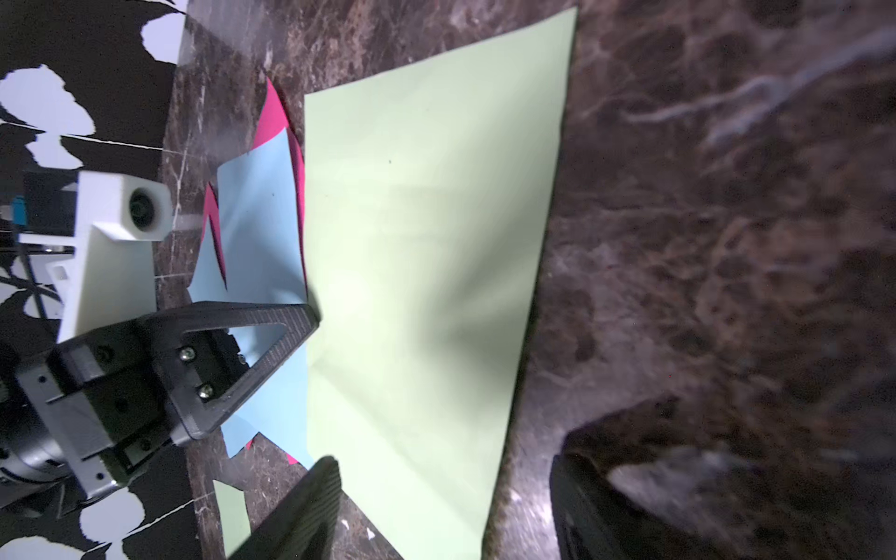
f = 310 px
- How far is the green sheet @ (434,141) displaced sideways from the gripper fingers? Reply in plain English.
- For the green sheet @ (434,141): 4 mm to the left.
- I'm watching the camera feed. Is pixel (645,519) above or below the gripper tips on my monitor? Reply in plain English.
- Pixel (645,519) appears below the gripper tips in the camera image.
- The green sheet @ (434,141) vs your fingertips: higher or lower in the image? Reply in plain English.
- In the image, the green sheet @ (434,141) appears higher than the fingertips.
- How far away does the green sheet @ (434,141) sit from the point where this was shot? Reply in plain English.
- Roughly 118 mm.
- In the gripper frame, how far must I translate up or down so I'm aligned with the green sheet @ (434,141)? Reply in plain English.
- 81 mm up in the tool frame.
